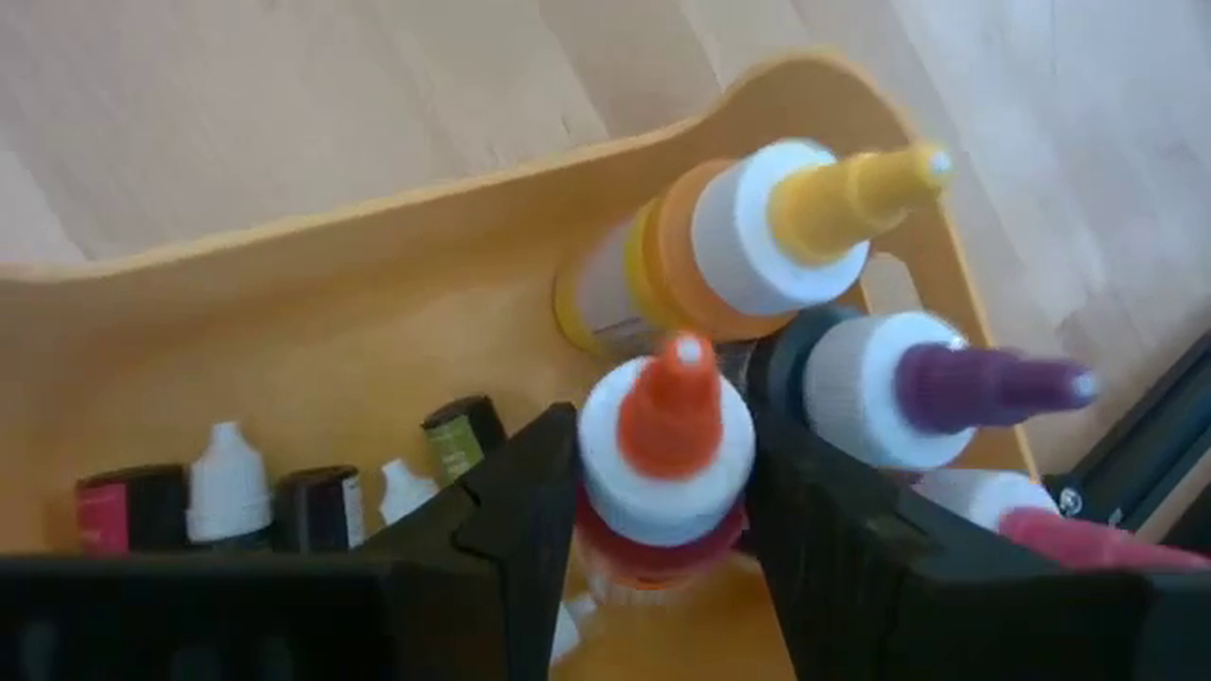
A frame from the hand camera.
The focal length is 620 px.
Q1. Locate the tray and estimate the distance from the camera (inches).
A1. [381, 210], 4.5 inches

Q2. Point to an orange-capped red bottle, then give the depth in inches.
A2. [663, 436], 3.1 inches

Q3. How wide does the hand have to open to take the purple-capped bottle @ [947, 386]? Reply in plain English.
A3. I'd say 0.4 inches.

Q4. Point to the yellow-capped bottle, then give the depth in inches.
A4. [795, 218], 3.7 inches

